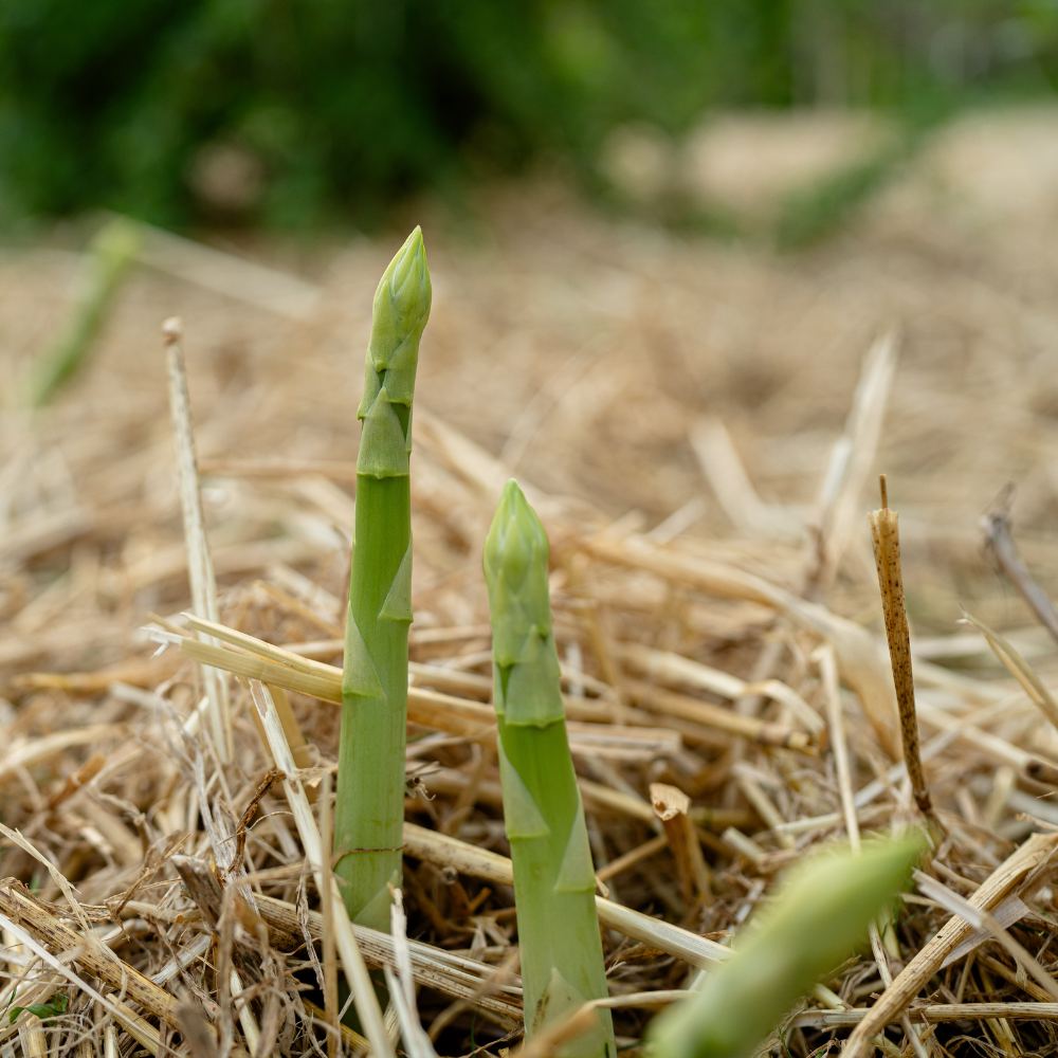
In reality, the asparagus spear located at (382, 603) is 1.1 cm wide.
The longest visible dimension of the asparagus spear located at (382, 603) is 12.5 cm.
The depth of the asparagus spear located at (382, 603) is 25.5 cm.
